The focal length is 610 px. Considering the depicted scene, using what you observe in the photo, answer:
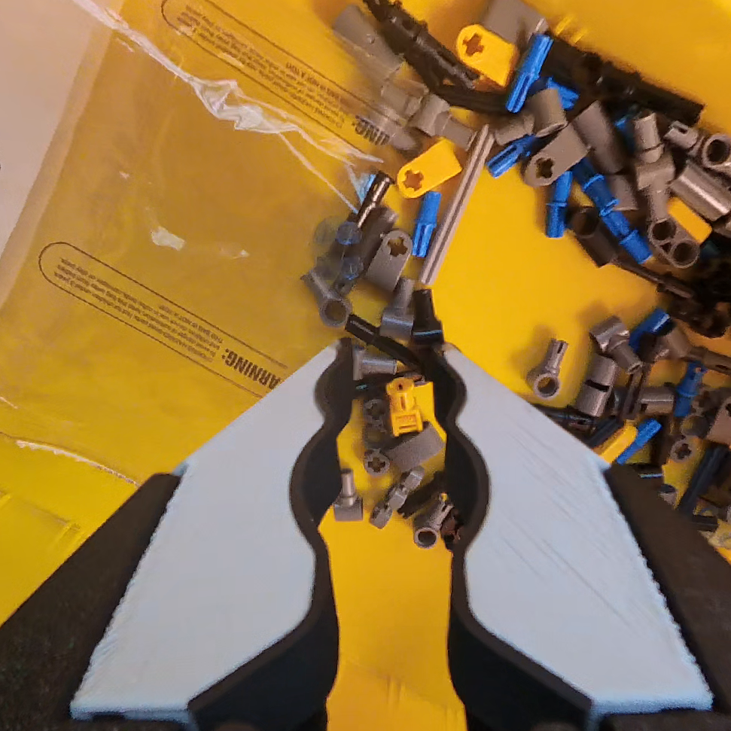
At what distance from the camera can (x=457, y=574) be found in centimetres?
7.6

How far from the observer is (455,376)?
0.121 metres

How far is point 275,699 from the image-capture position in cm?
6.7

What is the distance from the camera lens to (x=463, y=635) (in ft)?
0.232

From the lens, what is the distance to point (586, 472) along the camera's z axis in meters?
0.092

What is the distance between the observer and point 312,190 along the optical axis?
0.156 meters

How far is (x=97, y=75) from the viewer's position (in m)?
0.152

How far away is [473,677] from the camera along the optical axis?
0.232 feet
